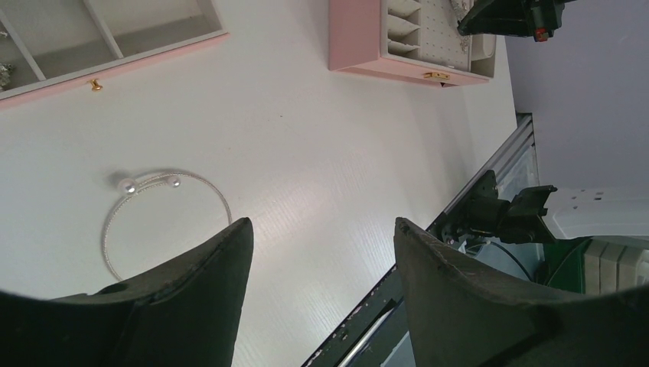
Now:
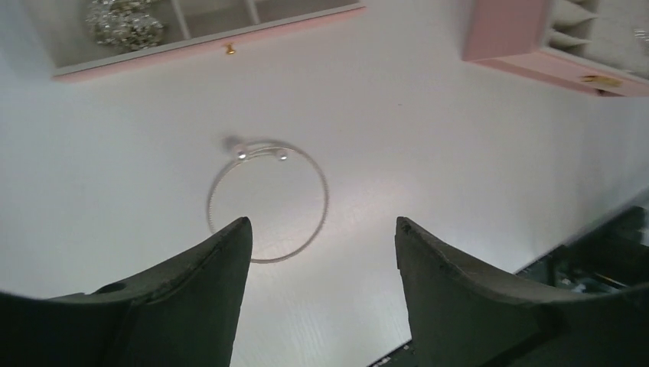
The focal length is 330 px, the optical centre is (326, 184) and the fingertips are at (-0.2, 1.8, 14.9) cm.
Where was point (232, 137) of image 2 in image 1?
[117, 173]
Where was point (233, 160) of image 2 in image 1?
[122, 195]
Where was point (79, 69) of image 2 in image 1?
out of view
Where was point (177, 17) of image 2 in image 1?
[25, 58]
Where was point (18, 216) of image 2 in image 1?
out of view
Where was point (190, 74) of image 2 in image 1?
[53, 115]
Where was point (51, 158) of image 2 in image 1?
out of view
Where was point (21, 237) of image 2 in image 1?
out of view
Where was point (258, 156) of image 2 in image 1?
[149, 187]
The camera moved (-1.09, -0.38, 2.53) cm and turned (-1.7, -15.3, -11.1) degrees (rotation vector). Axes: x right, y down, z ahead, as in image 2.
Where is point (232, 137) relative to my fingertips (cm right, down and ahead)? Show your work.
Same point in image 1: (117, 173)
Lens distortion: small
Corrected for the turn = (117, 173) rotated by (1.7, 15.3, 11.1) degrees = (230, 137)
Shift in x = 230 - 232 = -2 px, too small to triangulate
Estimated depth ≈ 27.3 cm
Right of the camera = (x - centre x) × depth / focal length = (232 - 326) × 27.3 / 330 = -7.8 cm
Down from the camera = (y - centre y) × depth / focal length = (137 - 184) × 27.3 / 330 = -3.9 cm
Offset = (right, down, depth) - fingertips = (-7.8, -3.9, 27.3) - (-0.2, 1.8, 14.9) = (-7.6, -5.7, 12.4) cm
Between the fingers? no
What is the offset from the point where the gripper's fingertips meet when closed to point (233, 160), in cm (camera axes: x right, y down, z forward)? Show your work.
Same point in image 1: (122, 195)
Lens distortion: small
Corrected for the turn = (122, 195) rotated by (1.7, 15.3, 11.1) degrees = (230, 157)
Shift in x = 230 - 233 = -3 px, too small to triangulate
Estimated depth ≈ 27.8 cm
Right of the camera = (x - centre x) × depth / focal length = (233 - 326) × 27.8 / 330 = -7.8 cm
Down from the camera = (y - centre y) × depth / focal length = (160 - 184) × 27.8 / 330 = -2.0 cm
Offset = (right, down, depth) - fingertips = (-7.8, -2.0, 27.8) - (-0.2, 1.8, 14.9) = (-7.6, -3.8, 12.9) cm
Between the fingers? no
